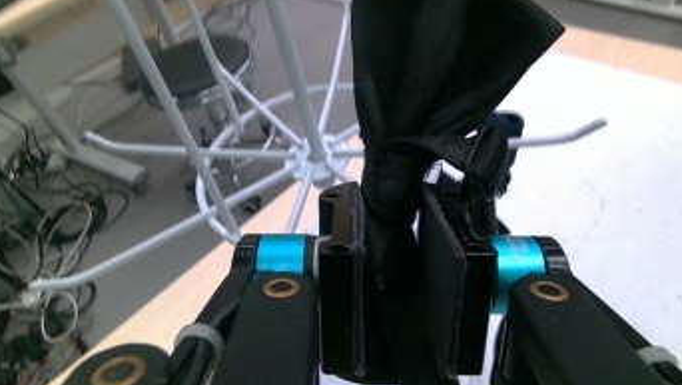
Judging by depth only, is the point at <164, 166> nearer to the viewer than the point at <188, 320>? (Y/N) N
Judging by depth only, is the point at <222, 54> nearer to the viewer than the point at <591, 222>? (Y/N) N
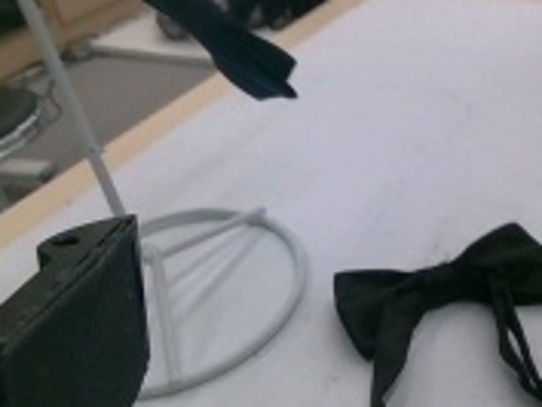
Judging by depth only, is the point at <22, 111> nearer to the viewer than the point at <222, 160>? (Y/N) N
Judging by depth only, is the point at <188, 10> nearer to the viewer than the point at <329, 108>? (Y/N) Y
